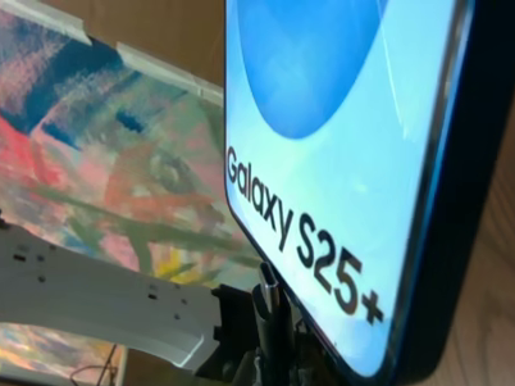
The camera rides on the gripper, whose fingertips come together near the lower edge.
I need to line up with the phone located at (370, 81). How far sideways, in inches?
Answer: 0.5 inches right.
